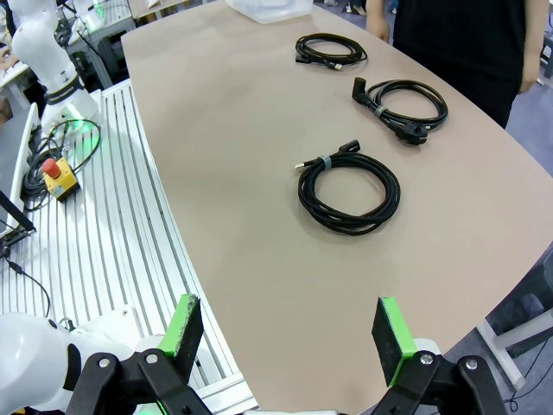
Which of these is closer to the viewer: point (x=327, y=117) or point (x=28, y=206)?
point (x=327, y=117)
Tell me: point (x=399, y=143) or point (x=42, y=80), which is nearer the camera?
point (x=399, y=143)
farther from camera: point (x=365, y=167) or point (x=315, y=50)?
point (x=315, y=50)
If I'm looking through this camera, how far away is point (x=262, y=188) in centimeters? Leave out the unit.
43.7
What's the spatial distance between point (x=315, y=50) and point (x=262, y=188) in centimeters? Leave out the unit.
37.5
